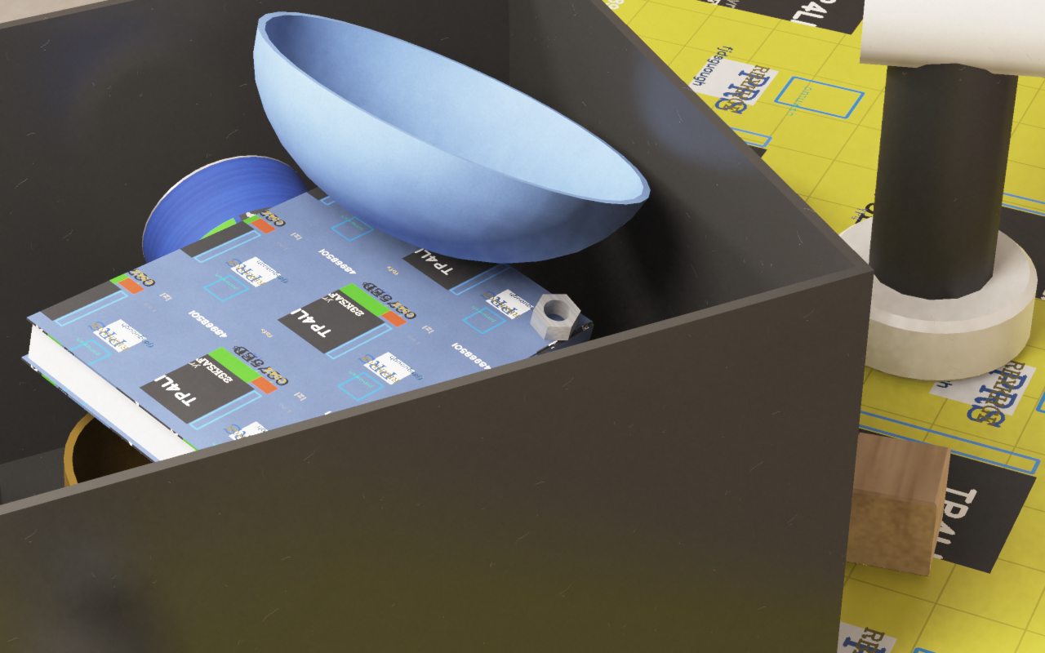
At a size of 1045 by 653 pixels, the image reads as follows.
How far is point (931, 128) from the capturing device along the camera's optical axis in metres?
1.183

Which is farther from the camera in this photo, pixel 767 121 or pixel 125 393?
pixel 767 121

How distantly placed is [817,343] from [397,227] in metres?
0.165

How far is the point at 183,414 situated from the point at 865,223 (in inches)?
18.30

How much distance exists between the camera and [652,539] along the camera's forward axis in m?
0.956

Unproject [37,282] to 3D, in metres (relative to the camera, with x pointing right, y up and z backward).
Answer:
(-0.209, 0.019, -1.141)

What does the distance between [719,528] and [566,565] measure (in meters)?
0.062

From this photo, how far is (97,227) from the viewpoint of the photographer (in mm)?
1139

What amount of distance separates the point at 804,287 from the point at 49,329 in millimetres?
270

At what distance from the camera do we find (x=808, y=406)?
95.4cm

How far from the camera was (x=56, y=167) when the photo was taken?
1114 millimetres

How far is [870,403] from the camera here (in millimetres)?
1228

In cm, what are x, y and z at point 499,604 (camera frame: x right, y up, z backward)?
(-0.8, -9.9, -94.0)

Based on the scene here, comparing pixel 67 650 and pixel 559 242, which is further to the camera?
pixel 559 242

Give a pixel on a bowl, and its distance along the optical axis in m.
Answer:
(451, 118), 1.102 m

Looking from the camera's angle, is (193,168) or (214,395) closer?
(214,395)

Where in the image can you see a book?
(280,328)

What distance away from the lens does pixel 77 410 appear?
3.898ft

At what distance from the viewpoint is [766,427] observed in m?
0.950
